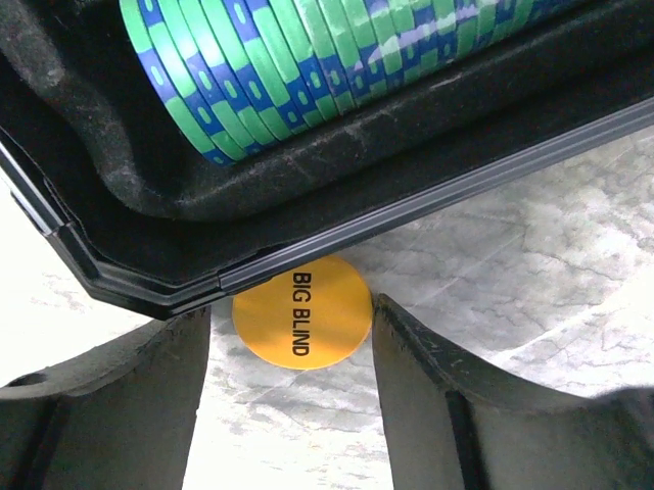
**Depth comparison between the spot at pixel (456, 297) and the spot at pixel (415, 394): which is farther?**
The spot at pixel (456, 297)

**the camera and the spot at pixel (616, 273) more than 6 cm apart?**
Yep

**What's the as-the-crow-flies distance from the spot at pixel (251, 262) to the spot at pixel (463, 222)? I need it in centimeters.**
About 7.8 cm

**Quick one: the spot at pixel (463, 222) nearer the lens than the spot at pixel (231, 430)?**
Yep

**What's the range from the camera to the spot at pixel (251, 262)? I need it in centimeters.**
About 8.7 cm

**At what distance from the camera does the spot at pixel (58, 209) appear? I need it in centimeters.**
About 8.2 cm

